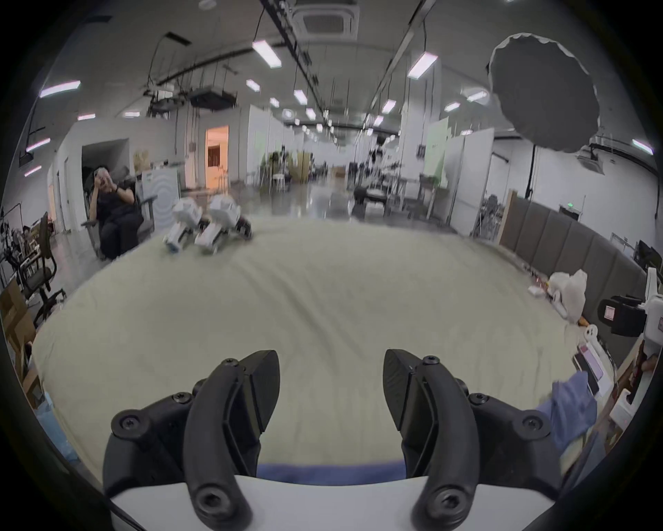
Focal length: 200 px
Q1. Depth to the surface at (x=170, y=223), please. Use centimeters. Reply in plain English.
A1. The distance between the lens and the surface at (x=170, y=223) is 186.7 cm.

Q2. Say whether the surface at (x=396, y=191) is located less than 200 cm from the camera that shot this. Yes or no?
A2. No

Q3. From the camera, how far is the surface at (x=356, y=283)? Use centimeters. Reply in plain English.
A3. In this image, the depth of the surface at (x=356, y=283) is roughly 49.3 cm.

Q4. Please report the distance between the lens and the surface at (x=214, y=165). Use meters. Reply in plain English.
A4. The surface at (x=214, y=165) is at a depth of 5.632 m.

